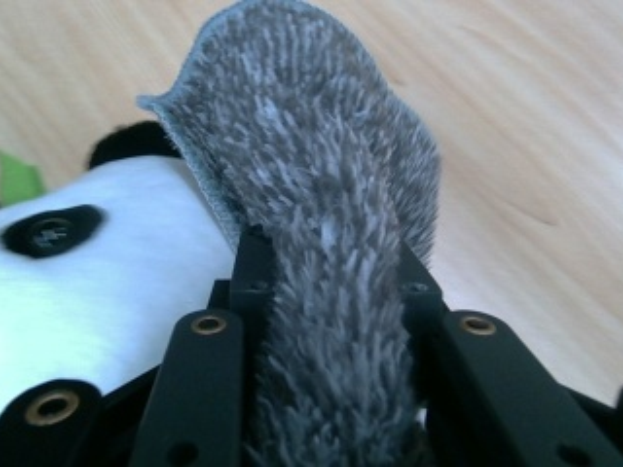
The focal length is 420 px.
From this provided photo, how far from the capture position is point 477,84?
21.9 centimetres

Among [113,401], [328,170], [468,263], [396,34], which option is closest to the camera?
[113,401]

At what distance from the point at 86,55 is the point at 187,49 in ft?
0.197

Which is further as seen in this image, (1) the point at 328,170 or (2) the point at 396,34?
(2) the point at 396,34

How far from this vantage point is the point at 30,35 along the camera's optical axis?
240mm

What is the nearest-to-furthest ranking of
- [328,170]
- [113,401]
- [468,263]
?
[113,401]
[328,170]
[468,263]

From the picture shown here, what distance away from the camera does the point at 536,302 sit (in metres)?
0.188

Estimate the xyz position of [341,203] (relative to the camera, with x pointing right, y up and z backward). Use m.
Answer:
(0.006, 0.006, -0.084)

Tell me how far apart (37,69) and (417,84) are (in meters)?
0.214

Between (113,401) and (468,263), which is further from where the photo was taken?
(468,263)

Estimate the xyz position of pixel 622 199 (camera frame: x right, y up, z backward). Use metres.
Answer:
(0.140, 0.015, -0.200)

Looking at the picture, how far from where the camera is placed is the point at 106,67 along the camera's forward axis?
0.759 feet

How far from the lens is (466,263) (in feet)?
0.637

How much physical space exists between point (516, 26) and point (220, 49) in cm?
19.2

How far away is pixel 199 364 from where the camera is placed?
6.1 centimetres

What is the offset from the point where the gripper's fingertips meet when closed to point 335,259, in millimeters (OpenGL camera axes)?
(3, 2, 33)

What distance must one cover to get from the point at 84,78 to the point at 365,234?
0.723 feet

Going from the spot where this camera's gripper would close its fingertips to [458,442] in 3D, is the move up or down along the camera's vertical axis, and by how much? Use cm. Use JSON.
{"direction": "down", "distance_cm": 2.3}

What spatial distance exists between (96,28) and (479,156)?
0.740ft

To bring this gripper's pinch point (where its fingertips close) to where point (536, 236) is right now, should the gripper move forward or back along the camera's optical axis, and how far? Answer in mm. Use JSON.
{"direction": "forward", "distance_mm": 84}

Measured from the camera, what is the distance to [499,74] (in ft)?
0.723

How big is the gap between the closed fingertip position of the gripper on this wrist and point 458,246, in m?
0.106

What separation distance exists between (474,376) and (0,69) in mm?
293

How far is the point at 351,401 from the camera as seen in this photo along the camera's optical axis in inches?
2.67

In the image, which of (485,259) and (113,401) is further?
(485,259)

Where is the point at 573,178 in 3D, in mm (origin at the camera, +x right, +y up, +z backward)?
(121, 26, -204)

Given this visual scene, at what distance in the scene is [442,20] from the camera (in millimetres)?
231
